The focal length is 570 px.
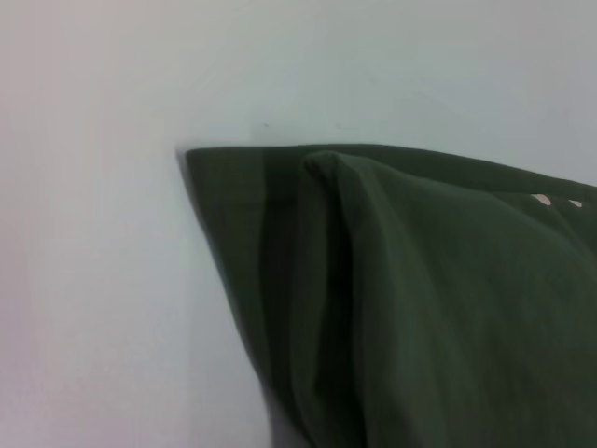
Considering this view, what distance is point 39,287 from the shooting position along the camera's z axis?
6.09 inches

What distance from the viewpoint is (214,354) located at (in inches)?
7.03

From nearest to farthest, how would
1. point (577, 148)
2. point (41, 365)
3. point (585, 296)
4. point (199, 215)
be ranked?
point (41, 365), point (199, 215), point (585, 296), point (577, 148)

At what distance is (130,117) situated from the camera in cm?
18.4

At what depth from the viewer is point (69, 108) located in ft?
0.57

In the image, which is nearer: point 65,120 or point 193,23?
point 65,120

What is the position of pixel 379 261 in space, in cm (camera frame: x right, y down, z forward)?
(3.2, 1.3, 20.9)

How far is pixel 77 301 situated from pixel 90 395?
26 millimetres

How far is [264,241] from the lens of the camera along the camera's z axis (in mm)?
200

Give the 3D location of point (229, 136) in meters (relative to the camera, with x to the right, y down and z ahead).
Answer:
(-0.023, -0.033, 0.205)

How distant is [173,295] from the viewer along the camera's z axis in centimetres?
17.6

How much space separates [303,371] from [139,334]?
2.28 inches

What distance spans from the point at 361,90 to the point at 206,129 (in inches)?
3.40

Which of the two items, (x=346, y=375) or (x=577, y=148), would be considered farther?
(x=577, y=148)

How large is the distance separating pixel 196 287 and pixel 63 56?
8.2 cm

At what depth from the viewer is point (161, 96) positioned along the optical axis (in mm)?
193

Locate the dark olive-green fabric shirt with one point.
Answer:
[438,309]

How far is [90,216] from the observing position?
16.8 centimetres
